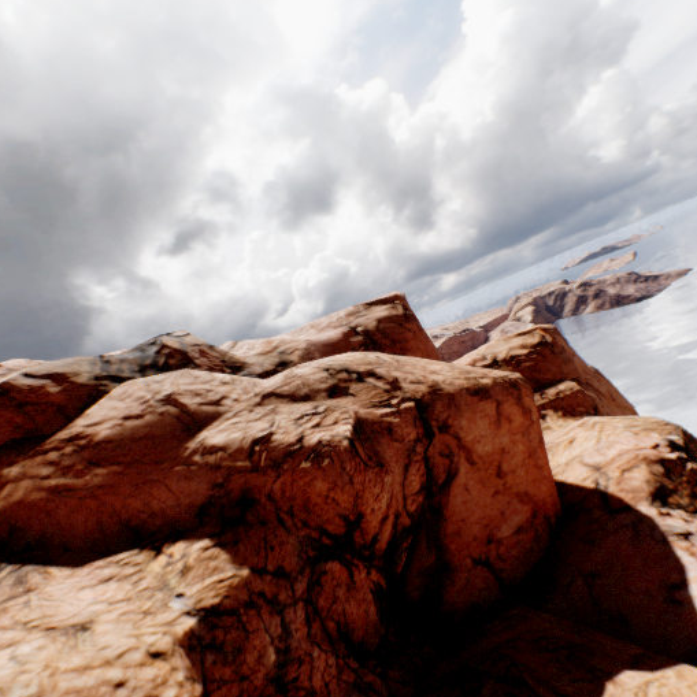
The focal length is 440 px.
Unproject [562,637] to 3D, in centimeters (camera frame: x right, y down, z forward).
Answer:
(686, 933, 1341)

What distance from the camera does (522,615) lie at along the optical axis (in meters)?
14.6

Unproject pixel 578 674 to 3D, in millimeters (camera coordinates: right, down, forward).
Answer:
(6603, 9398, 11920)

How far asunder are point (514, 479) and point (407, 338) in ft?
36.2

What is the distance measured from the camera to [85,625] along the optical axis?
10033mm

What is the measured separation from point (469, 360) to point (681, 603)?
27.1 m

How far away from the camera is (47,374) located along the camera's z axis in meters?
19.1

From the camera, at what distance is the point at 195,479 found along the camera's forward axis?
49.1 ft

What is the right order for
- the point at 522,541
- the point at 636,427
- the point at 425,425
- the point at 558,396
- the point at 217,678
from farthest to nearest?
the point at 558,396 → the point at 636,427 → the point at 522,541 → the point at 425,425 → the point at 217,678

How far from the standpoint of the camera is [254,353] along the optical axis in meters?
24.6

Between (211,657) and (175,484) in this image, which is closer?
(211,657)

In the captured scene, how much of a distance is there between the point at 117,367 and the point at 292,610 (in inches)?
548

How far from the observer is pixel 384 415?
17104 millimetres

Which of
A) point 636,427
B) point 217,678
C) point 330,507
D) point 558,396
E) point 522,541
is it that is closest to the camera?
point 217,678

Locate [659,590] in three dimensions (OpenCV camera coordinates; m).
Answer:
(11.70, 9.17, 15.63)

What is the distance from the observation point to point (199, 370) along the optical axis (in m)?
21.1

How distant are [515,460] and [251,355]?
14743 mm

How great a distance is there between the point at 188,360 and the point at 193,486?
8095 millimetres

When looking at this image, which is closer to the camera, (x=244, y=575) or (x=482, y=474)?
(x=244, y=575)

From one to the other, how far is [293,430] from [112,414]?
24.1 feet

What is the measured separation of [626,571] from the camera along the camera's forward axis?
17100 mm

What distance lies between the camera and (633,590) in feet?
53.9

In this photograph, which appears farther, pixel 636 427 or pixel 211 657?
pixel 636 427
